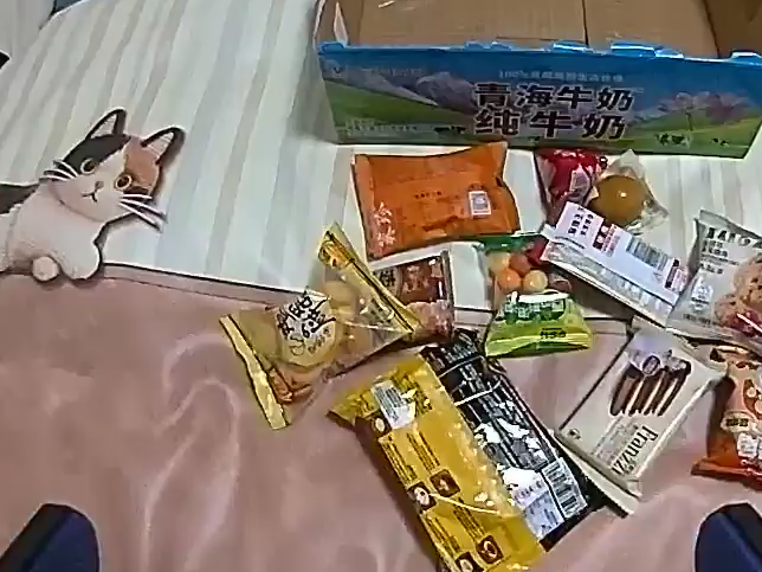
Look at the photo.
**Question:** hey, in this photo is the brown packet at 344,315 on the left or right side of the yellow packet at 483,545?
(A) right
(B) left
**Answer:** (B)

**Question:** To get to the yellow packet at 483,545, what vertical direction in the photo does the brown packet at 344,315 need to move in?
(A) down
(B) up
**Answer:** (A)

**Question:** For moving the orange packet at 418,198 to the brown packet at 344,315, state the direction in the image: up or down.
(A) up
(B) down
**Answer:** (B)

